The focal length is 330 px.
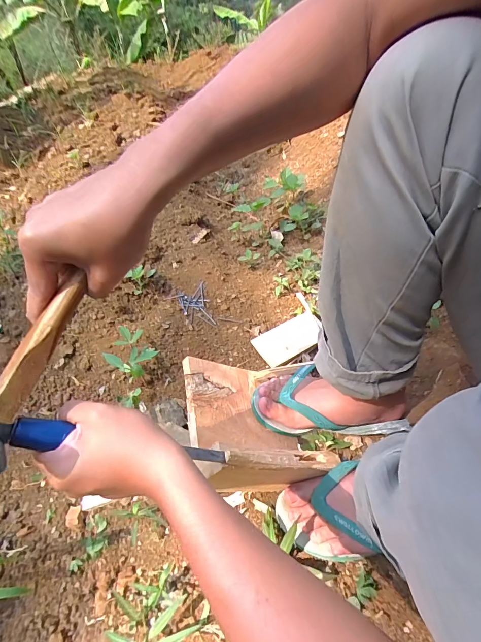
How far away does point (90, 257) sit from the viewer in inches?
9.44

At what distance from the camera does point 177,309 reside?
2.255 ft

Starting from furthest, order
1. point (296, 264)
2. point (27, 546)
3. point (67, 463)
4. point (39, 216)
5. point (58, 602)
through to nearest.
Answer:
point (296, 264)
point (27, 546)
point (58, 602)
point (67, 463)
point (39, 216)

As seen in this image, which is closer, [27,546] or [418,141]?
[418,141]

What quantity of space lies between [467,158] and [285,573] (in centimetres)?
31.1

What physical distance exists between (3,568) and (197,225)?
779 mm

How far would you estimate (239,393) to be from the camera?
548 mm

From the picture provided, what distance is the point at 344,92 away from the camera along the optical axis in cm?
28.0

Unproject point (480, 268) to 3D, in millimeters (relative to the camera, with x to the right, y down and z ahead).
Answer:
(211, -46, 288)

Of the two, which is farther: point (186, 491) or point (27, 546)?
point (27, 546)

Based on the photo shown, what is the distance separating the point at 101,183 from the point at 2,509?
1.998ft

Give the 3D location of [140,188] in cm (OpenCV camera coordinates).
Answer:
(-6.8, -9.1, 22.4)

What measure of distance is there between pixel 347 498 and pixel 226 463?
0.637 ft

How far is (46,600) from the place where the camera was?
0.466 meters

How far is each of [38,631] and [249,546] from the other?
447mm

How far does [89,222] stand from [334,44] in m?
0.231

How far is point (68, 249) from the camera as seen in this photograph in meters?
0.233

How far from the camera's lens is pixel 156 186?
0.738 feet

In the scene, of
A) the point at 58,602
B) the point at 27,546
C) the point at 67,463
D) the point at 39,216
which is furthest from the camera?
the point at 27,546

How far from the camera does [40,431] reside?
0.264 meters

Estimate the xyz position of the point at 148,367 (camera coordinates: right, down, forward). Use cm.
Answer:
(-17.8, 9.1, 63.2)

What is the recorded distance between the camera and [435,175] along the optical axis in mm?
255

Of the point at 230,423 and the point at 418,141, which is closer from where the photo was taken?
the point at 418,141
